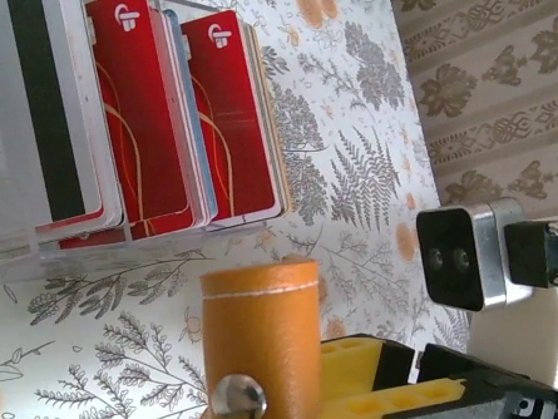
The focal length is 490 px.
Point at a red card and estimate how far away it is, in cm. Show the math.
Pixel: (218, 64)
Opposite edges: (213, 15), (247, 213)
Apparent size = √((247 - 213)² + (213 - 15)²) = 201 px
Physical size ≈ 8.4 cm
Distance = focal length × physical size / apparent size = 490 × 8.4 / 201 = 20.5 cm
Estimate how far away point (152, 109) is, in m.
0.182
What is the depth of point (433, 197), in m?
0.582
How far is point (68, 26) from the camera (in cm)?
16.9
